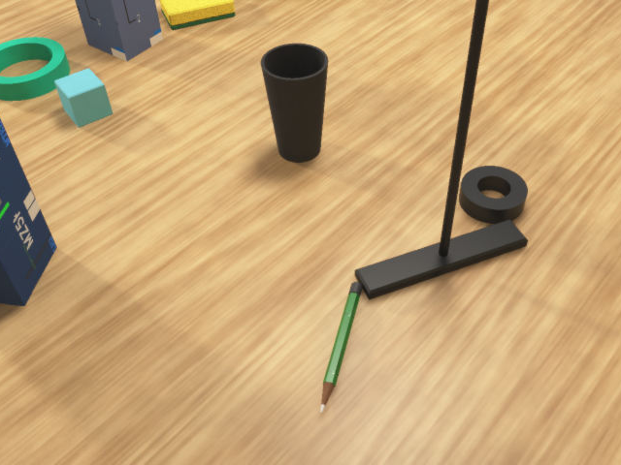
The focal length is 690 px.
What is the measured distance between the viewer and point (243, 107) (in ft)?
2.629

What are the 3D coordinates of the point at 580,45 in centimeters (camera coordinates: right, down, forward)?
(34.4, -23.9, 87.1)

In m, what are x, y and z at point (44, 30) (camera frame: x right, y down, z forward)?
(-0.360, -0.273, 0.938)

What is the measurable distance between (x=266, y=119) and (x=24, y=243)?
0.995 feet

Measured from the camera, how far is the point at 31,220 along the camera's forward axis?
60.5cm

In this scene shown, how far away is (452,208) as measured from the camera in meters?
0.571

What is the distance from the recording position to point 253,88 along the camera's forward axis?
0.827 m

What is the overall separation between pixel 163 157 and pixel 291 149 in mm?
141

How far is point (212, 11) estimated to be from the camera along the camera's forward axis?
929 millimetres

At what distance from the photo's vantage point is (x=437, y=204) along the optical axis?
67.7 cm

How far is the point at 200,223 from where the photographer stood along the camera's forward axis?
67.1 centimetres

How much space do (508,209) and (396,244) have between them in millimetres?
111

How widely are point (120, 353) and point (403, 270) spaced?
0.249 m

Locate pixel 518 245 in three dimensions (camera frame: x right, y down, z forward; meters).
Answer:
(0.190, 0.012, 0.627)

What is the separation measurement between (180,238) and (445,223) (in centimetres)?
24.9

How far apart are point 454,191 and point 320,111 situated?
0.634 feet

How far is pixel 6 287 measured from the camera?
58.8cm

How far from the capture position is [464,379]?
54.0 cm
